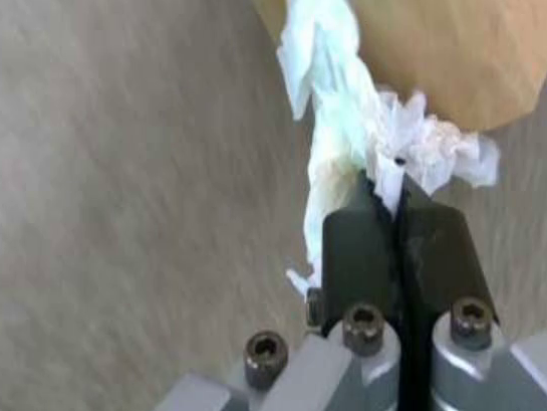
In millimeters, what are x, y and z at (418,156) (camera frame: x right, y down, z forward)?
(43, -11, 139)

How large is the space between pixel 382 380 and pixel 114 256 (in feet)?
0.55

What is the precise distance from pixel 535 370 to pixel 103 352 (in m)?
0.19

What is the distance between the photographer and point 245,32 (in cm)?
22.7

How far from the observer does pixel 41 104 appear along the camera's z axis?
260mm

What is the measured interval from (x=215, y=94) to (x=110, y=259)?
0.07 meters

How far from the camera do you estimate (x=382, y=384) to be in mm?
88

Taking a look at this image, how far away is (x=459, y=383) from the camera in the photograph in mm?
87

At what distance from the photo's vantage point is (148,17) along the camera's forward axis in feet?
0.81

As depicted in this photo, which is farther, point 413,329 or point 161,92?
point 161,92

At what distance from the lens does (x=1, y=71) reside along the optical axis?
0.894 ft

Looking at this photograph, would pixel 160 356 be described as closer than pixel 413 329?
No

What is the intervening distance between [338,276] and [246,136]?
0.12 metres

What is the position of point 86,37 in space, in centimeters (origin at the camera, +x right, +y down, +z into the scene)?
(-9.2, -6.3, 25.8)

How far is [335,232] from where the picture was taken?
118 millimetres

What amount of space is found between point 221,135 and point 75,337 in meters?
0.09

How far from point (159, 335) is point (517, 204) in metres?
0.15

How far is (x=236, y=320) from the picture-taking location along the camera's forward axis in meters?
0.20

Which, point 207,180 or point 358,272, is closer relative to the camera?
point 358,272

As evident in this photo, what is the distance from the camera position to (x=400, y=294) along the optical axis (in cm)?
10.5

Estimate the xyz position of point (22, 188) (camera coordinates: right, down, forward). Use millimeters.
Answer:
(-120, -6, 255)
